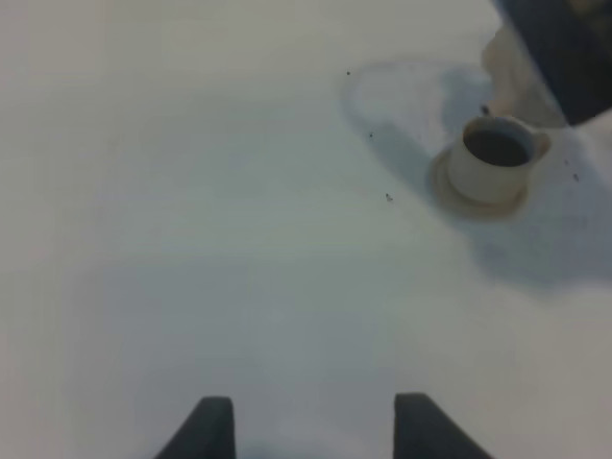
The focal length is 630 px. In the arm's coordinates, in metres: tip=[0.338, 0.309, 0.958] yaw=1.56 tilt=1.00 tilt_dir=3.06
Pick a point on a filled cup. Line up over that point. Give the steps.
Filled cup: at (493, 156)
Where the gripper would land: below the image
Gap right in the image ≈ 0.144 m
Gap up in the image ≈ 0.237 m
Image right, in the arm's axes = (cos(yaw), sin(yaw)) = (cos(1.56), sin(1.56)) = (0.011, 1.000)
Image up, in the arm's axes = (-sin(yaw), cos(yaw)) = (-1.000, 0.011)
Move = gap right × image right + gap up × image up = 0.144 × (0.011, 1.000) + 0.237 × (-1.000, 0.011) = (-0.235, 0.147) m
New position = tip + move = (0.338, 0.309) + (-0.235, 0.147) = (0.103, 0.456) m
Length of the move = √((-0.235)² + 0.147²) = 0.277 m
Already lined up (within 0.02 m)? 0.277 ≥ 0.02, so no
